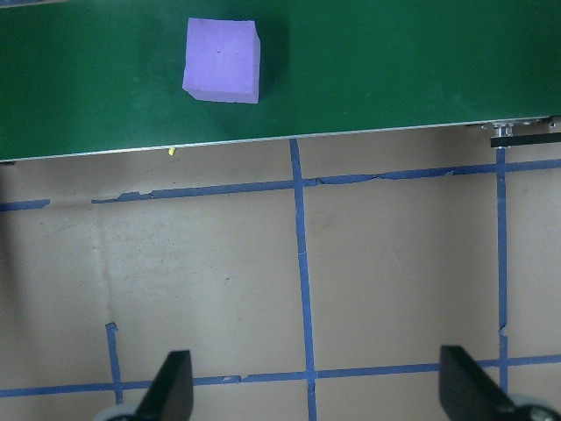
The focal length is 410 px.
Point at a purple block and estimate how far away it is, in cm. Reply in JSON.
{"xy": [222, 61], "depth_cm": 35.6}
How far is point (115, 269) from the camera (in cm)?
50.2
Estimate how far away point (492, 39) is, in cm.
39.2
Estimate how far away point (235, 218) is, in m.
0.491
